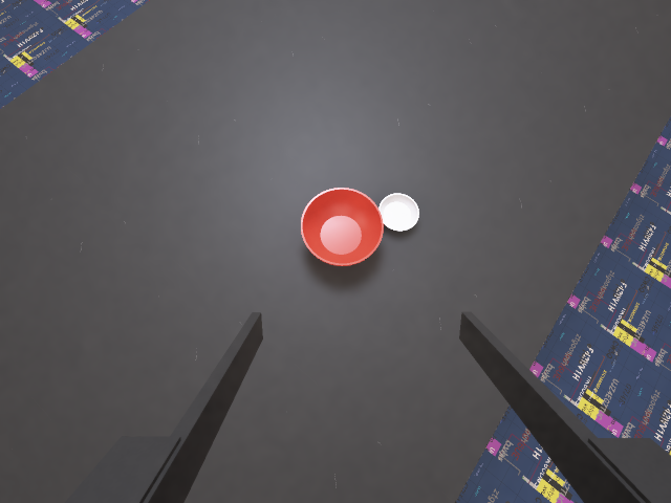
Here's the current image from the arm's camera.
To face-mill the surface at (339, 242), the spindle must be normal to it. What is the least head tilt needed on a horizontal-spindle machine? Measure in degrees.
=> Approx. 90°.
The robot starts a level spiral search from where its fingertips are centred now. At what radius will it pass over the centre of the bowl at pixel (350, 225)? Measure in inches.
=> Approx. 6.3 inches.
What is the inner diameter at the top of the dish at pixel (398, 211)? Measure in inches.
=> Approx. 2.5 inches.
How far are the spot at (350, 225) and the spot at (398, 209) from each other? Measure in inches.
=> Approx. 3.5 inches.
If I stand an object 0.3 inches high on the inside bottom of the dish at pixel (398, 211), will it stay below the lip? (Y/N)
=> Y.
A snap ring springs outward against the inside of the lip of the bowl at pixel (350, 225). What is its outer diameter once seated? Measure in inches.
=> Approx. 4.8 inches.
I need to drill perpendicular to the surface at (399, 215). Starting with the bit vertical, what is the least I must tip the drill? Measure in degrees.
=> Approx. 0°.
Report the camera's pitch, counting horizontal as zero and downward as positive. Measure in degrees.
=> Approx. 74°.
